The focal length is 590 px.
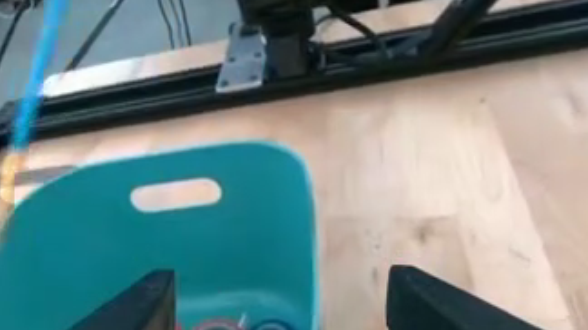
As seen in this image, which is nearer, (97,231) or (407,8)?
(97,231)

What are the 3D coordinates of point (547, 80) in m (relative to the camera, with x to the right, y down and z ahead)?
(0.219, -0.073, 0.547)

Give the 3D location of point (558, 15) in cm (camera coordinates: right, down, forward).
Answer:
(25.2, -14.4, 60.4)

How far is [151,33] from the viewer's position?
3.184m

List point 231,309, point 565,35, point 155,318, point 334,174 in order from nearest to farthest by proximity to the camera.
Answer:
1. point 155,318
2. point 231,309
3. point 334,174
4. point 565,35

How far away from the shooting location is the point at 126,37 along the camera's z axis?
3227mm

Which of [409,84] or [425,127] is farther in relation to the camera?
[409,84]

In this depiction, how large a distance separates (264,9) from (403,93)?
6.18 inches

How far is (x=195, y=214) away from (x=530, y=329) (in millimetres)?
309

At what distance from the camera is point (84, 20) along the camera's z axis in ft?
11.919

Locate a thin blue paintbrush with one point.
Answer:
[48, 35]

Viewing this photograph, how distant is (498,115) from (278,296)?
256 mm

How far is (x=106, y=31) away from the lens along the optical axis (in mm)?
3398

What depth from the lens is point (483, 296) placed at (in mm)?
374

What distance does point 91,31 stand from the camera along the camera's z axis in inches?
135.94

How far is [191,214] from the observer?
37.5cm

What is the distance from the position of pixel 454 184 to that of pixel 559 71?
0.574ft

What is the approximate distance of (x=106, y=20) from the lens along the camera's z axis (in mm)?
3539
